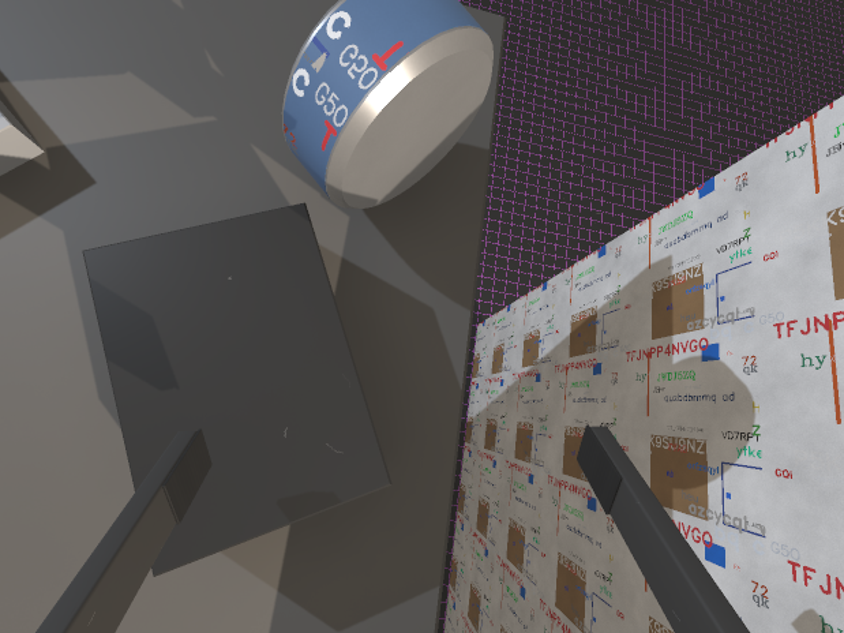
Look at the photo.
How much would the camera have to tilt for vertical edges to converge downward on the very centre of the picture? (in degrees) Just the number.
16
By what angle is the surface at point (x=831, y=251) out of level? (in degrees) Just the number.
90
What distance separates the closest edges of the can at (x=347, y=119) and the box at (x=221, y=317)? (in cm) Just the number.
0.9
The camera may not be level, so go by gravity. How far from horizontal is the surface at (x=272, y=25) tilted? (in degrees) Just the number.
0
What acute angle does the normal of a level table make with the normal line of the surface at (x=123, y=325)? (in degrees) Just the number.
0
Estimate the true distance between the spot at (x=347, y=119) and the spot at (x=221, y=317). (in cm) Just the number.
7.9
